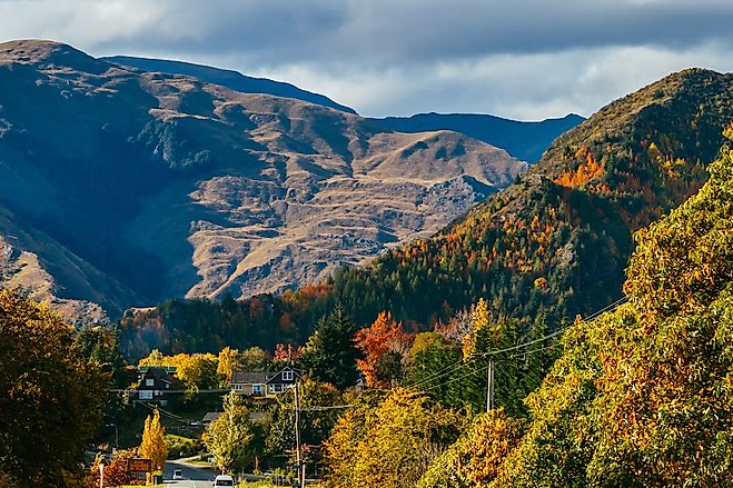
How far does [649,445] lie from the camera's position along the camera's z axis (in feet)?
96.2

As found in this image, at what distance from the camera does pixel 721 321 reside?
1060 inches

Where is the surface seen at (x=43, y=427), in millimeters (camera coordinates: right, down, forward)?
(-11112, 6332, 41161)

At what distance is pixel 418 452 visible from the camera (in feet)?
227

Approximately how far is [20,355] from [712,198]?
21.7 meters

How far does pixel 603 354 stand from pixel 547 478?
9480 millimetres

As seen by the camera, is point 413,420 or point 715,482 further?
point 413,420

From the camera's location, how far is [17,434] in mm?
38693

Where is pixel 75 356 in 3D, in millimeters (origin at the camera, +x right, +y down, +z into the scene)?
(-11873, 4586, 48706)

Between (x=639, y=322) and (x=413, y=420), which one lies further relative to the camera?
(x=413, y=420)

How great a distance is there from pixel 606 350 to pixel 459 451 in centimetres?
2078

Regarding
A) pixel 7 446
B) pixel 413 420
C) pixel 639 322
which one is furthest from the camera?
pixel 413 420

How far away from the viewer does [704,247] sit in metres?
28.7

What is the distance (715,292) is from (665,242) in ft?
5.46

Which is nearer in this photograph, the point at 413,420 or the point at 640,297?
the point at 640,297

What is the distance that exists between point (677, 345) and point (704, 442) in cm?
236

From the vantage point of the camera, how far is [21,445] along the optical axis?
40.0 metres

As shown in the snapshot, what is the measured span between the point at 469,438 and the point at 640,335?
73.5ft

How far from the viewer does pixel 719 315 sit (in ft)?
89.1

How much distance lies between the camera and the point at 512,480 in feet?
138

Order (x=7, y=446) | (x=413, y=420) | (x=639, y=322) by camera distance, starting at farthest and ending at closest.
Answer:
1. (x=413, y=420)
2. (x=7, y=446)
3. (x=639, y=322)

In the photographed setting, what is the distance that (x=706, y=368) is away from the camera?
27838 millimetres

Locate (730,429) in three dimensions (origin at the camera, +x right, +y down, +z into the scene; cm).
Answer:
(796, 408, 2751)
